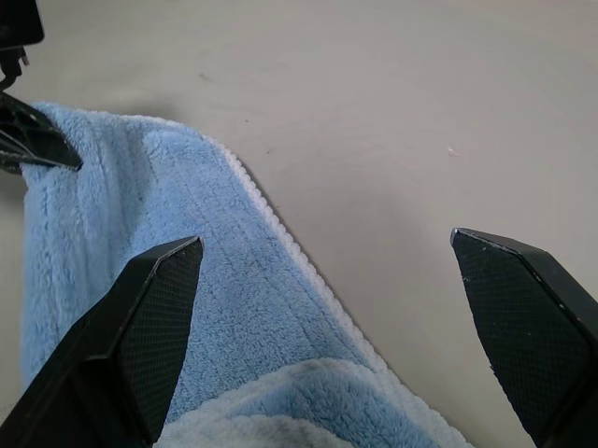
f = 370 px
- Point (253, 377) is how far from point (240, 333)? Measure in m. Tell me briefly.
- Looks like 0.018 meters.
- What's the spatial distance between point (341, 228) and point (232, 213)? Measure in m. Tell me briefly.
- ~0.059 meters
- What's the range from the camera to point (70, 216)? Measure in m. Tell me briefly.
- Roughly 0.172 meters from the viewpoint.
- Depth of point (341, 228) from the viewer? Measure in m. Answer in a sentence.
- Point (341, 228) sits about 0.200 meters away.
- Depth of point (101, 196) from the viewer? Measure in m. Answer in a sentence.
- That's 0.184 meters.
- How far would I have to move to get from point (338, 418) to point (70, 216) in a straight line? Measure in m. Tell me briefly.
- Looks like 0.147 meters.
